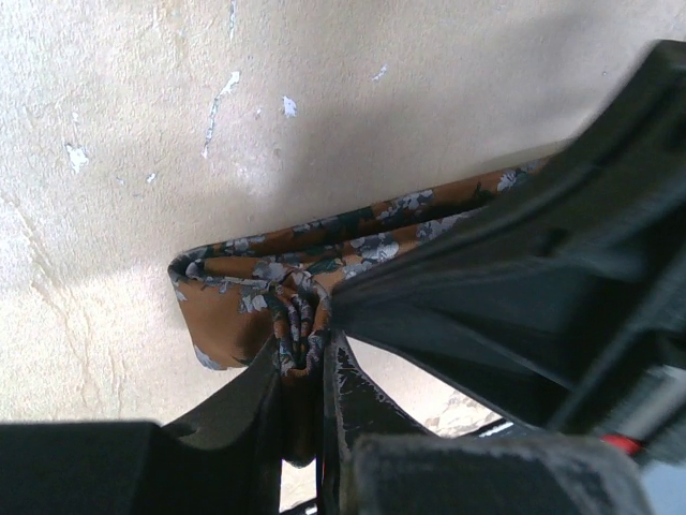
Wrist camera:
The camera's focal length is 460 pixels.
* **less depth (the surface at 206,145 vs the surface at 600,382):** The surface at 600,382
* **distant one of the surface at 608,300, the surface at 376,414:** The surface at 608,300
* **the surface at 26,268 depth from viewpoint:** 0.15 m
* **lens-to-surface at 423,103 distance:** 0.18 m
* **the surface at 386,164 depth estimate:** 0.19 m
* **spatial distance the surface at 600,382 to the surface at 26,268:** 0.18 m
